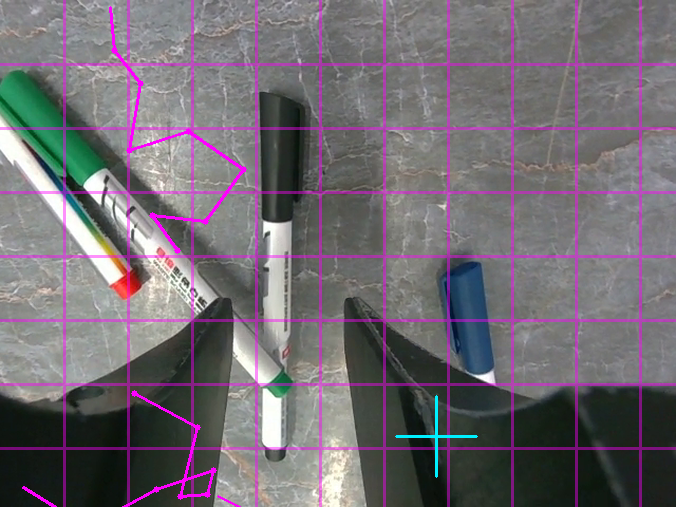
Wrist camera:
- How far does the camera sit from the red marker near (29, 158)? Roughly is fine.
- Roughly 14 cm.
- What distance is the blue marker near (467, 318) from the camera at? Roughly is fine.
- 17 cm from the camera.
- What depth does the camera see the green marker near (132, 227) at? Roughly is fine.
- Close to 15 cm.
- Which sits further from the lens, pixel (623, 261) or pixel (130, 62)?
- Pixel (623, 261) sits farther back.
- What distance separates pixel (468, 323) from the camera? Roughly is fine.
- 17 cm from the camera.
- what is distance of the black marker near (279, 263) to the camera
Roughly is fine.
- That's 16 cm.
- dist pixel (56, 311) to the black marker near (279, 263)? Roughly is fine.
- approx 9 cm
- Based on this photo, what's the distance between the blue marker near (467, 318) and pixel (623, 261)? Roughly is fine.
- ~6 cm
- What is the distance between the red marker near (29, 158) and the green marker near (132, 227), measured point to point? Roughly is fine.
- roughly 4 cm
